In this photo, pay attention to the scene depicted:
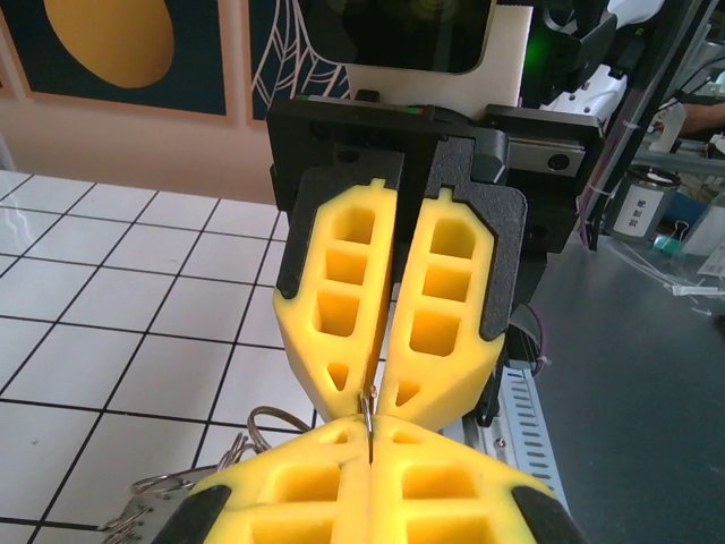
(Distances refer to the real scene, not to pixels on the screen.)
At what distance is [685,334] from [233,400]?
23.09 inches

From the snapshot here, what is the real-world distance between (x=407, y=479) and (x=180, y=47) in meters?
0.737

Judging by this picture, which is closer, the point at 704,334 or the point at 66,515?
the point at 66,515

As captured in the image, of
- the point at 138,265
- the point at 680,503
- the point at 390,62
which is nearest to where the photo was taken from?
the point at 390,62

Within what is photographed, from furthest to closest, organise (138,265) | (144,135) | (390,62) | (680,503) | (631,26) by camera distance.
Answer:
(144,135) > (138,265) > (680,503) > (631,26) > (390,62)

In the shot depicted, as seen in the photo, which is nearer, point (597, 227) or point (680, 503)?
point (680, 503)

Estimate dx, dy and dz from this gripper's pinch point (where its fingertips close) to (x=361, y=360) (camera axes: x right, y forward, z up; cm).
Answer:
(-0.1, 0.8, 1.5)

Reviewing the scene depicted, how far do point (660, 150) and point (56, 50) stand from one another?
125.0 cm

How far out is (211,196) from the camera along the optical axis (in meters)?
0.788

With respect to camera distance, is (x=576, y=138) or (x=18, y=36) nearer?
(x=576, y=138)

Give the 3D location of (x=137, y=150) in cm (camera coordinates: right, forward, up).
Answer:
(-37.5, 74.9, 20.9)

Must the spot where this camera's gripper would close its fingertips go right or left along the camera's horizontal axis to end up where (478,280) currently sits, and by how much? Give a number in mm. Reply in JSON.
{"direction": "right", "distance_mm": 27}

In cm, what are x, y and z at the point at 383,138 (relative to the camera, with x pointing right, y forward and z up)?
(0.7, 12.9, 3.9)

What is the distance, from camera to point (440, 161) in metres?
0.119

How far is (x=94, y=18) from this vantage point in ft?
2.083

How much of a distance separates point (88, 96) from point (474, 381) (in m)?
0.812

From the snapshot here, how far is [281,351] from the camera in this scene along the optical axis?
502mm

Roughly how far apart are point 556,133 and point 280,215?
1.986ft

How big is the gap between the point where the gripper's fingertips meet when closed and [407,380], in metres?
0.015

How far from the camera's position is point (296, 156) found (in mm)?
141

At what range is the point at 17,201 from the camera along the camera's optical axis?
657 millimetres

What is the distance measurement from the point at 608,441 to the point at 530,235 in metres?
0.414

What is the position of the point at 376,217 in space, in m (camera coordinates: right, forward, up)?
(0.004, 0.115, 0.015)

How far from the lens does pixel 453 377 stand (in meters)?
0.100

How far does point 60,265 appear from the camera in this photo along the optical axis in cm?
56.4

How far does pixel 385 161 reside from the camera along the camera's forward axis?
0.405 feet

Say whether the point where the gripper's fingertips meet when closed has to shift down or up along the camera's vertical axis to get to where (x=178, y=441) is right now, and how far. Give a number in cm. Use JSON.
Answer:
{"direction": "down", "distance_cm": 11.9}
